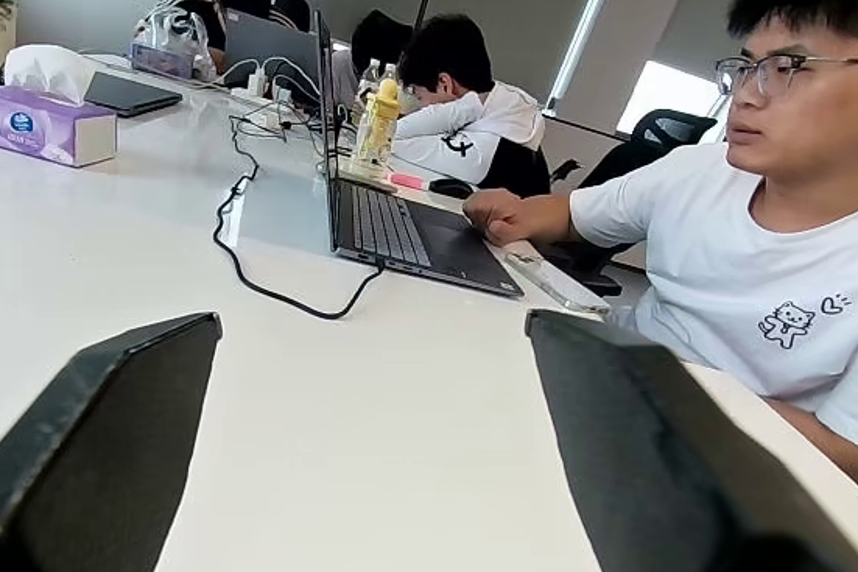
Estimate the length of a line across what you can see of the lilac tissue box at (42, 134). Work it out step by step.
True span ≈ 7.3 cm
Opposite edges: (37, 157), (51, 97)
Span in the image = √((51 − 37)² + (157 − 97)²) = 62 px
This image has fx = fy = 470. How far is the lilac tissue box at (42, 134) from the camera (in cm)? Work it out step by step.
Distance from the camera = focal length × true span / span in the image = 470 × 7.3 / 62 = 55.3 cm
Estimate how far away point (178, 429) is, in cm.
8.4
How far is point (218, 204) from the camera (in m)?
0.61
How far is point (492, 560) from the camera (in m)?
0.25
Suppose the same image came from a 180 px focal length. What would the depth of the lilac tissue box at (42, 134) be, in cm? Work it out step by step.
Distance from the camera = focal length × true span / span in the image = 180 × 7.3 / 62 = 21.2 cm
